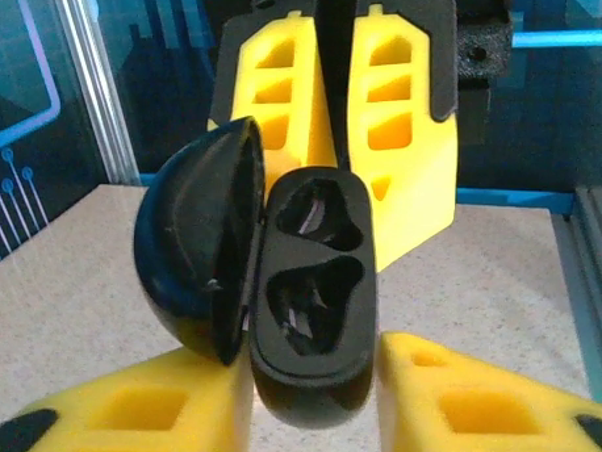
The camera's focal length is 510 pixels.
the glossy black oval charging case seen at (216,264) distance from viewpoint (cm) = 6.8
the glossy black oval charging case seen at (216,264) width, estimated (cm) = 4.1
